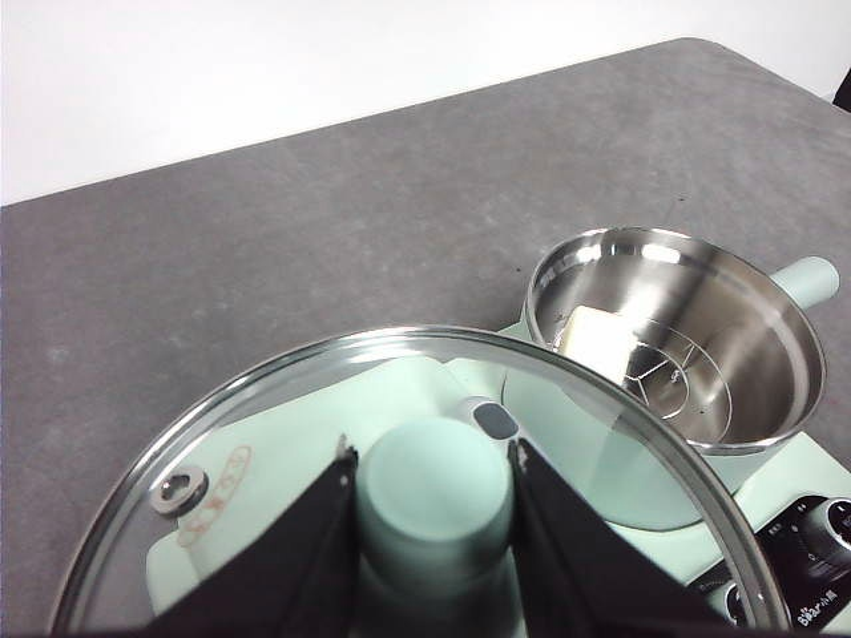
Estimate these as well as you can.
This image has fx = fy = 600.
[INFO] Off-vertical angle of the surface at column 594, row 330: 74°
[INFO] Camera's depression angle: 48°
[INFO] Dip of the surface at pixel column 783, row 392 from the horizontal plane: 68°
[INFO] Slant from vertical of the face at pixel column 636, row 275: 29°
